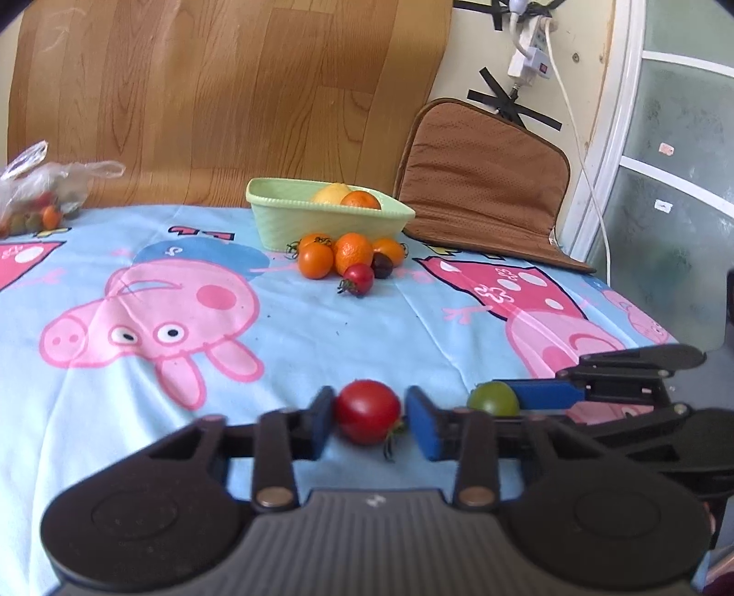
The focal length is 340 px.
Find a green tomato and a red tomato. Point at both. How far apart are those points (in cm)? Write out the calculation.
Green tomato: at (495, 398), depth ≈ 16.5 cm
Red tomato: at (365, 408), depth ≈ 13.6 cm
Offset across the image ≈ 6.6 cm
Depth offset = 16.5 - 13.6 = 2.9 cm
Total distance = sqrt(offset across the image^2 + depth offset^2) = sqrt(6.6^2 + 2.9^2) = 7.2 cm
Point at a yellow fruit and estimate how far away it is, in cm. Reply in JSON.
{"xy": [330, 195], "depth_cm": 34.7}
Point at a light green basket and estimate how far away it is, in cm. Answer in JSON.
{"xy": [284, 212], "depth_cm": 28.7}
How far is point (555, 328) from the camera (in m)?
0.295
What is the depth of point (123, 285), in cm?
21.0
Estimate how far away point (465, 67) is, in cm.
45.3
